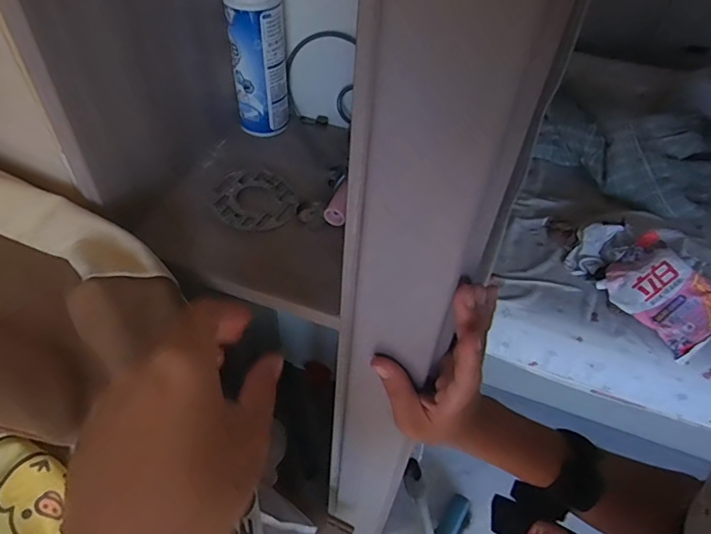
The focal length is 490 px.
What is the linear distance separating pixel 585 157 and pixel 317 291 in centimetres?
147.6

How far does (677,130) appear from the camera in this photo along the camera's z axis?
1.608m

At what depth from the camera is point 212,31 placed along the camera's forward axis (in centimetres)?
41.9

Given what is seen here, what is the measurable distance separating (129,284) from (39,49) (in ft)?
0.470

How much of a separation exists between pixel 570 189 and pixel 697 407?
710mm

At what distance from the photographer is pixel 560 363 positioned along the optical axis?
1.307 meters

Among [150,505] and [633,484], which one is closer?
[150,505]

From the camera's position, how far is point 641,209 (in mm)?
1501

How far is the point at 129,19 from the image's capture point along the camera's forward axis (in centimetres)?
33.6

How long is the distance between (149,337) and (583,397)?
1337 millimetres

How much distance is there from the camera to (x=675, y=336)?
1187 millimetres

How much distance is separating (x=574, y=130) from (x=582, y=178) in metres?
0.159

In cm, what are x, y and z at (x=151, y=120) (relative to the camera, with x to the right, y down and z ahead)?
(-16.1, -11.5, 38.1)

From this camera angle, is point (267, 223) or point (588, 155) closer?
point (267, 223)

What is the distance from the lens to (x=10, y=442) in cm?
30.9

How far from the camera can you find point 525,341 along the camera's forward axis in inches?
50.39

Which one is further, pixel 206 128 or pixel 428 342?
pixel 206 128

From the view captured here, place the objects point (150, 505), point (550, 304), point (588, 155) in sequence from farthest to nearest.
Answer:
point (588, 155)
point (550, 304)
point (150, 505)

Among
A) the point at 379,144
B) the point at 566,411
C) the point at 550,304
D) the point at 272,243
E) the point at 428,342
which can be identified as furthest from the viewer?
the point at 566,411

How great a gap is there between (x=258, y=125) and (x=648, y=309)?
44.18 inches

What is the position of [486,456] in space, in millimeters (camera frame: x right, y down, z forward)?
(100, 146, 378)

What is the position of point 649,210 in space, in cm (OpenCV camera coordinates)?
(87.6, -16.8, 147.2)

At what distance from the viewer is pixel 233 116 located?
1.568 feet
